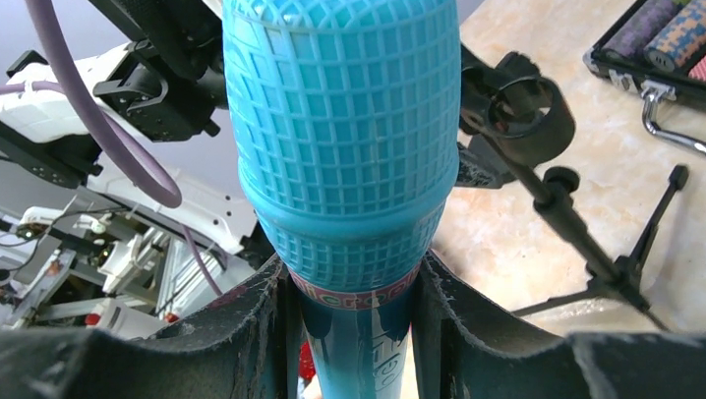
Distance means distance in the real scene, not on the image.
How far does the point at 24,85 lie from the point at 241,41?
1.440 ft

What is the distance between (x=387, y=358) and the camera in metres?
0.125

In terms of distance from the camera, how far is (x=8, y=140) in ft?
1.367

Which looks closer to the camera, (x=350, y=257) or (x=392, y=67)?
(x=392, y=67)

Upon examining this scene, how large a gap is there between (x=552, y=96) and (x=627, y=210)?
0.293 m

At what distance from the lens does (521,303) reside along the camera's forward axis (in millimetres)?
404

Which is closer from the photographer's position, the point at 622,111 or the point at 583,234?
the point at 583,234

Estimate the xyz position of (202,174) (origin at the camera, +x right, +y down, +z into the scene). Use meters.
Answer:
(-0.301, -0.051, 0.863)

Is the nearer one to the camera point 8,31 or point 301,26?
point 301,26

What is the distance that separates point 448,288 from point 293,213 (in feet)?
0.134

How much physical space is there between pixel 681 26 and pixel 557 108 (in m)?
0.351

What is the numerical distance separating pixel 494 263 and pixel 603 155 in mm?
156

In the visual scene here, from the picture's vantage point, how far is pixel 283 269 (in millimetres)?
113

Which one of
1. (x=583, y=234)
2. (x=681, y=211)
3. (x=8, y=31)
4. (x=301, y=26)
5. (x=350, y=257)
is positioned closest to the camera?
(x=301, y=26)

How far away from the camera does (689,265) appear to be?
31.7 cm

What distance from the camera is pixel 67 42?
693mm

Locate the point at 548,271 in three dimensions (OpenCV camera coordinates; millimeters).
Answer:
(187, 69, 400)

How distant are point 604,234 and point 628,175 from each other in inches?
2.49

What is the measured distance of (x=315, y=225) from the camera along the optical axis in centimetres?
8.1

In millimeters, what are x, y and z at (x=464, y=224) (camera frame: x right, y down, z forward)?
(135, 30, 508)

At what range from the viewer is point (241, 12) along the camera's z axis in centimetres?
6.4

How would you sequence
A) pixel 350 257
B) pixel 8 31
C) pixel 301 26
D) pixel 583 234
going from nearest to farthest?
1. pixel 301 26
2. pixel 350 257
3. pixel 583 234
4. pixel 8 31

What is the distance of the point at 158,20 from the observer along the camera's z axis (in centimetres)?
22.8
